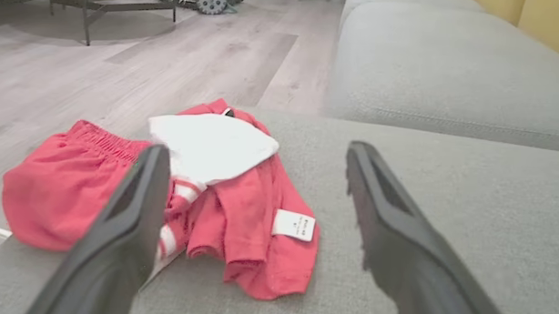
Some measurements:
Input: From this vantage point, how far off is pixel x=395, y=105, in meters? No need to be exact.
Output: 0.74 m.
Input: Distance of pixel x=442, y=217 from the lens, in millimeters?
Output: Depth: 389 mm.
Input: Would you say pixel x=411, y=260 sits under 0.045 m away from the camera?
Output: No
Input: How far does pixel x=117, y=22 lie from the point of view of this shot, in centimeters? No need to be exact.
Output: That's 241 cm.
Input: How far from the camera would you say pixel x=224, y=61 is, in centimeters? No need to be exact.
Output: I'd say 195 cm.
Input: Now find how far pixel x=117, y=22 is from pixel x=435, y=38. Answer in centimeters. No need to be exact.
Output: Roughly 192 cm.
